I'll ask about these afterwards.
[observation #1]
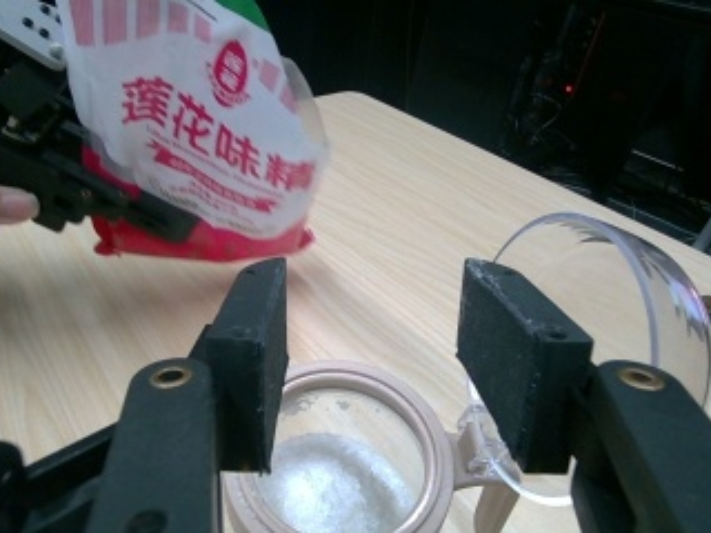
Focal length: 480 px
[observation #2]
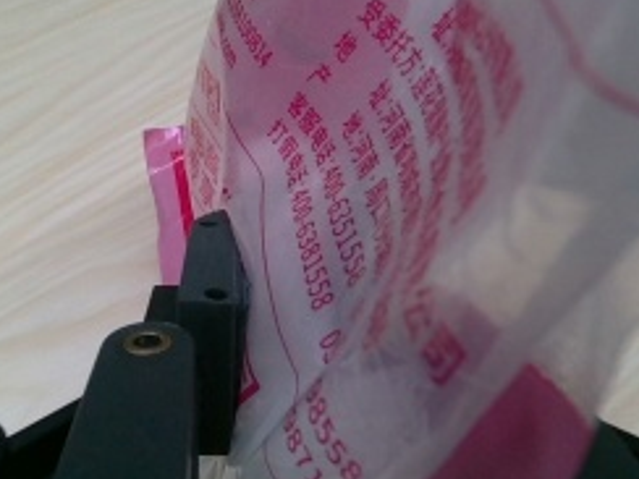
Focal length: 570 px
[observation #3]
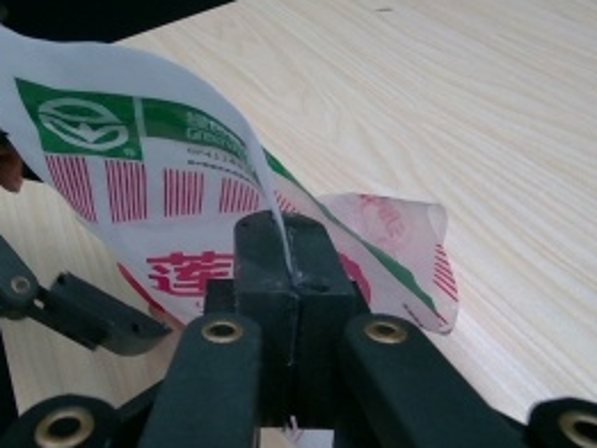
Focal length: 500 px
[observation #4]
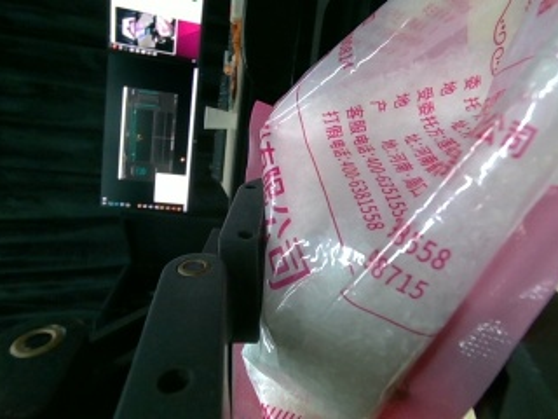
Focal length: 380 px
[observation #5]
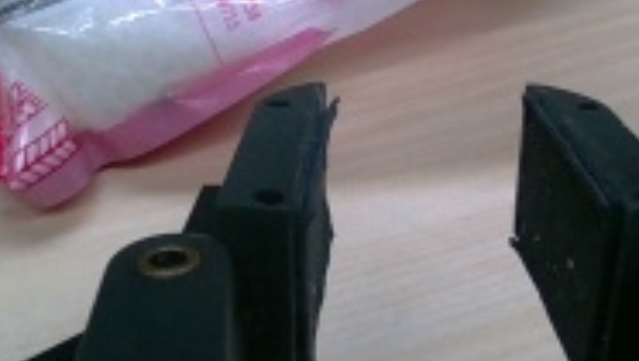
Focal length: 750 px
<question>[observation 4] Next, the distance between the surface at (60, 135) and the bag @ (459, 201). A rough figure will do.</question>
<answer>205 cm</answer>
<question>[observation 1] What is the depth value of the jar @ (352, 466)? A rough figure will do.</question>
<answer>17 cm</answer>
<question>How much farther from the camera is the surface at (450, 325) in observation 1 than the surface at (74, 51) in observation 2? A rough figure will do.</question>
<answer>9 cm</answer>
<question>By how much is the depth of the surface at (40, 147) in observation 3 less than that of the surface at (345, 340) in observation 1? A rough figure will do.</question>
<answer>23 cm</answer>
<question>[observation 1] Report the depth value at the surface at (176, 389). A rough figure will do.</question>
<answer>6 cm</answer>
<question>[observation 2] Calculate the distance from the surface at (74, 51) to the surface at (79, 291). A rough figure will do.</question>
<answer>14 cm</answer>
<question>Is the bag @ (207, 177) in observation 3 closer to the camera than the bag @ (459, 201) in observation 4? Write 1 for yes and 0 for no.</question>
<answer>0</answer>
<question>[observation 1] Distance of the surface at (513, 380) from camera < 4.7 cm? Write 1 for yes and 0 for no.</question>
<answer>0</answer>
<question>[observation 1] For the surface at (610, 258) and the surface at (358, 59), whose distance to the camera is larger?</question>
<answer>The surface at (358, 59)</answer>
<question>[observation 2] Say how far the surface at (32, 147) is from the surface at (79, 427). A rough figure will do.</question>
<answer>20 cm</answer>
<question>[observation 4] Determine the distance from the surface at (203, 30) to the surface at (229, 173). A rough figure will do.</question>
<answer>67 cm</answer>
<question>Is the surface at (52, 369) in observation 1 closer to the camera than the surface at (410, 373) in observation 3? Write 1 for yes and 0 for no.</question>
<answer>0</answer>
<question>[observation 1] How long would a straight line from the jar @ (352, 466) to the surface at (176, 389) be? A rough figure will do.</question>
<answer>13 cm</answer>
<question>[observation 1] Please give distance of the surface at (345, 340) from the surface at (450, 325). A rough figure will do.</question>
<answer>8 cm</answer>
